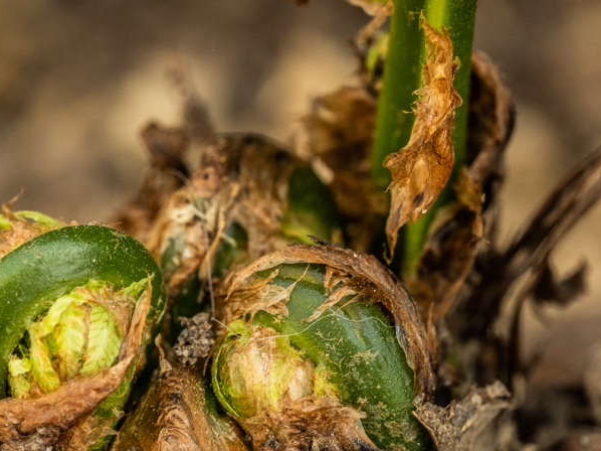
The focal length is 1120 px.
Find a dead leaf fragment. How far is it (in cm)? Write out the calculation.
Location: (426, 139)
Edge pixels: (392, 254), (448, 36)
Size in pixels = sqrt((448 - 392)^2 + (254 - 36)^2) = 225 px
Real size ≈ 2.5 cm
Depth = focal length * real size / size in pixels = 1120 * 2.5 / 225 = 12.4 cm
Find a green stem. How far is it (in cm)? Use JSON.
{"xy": [23, 306], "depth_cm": 11.8}
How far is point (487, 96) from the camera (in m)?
0.142
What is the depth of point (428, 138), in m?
0.126
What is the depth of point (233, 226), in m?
0.141
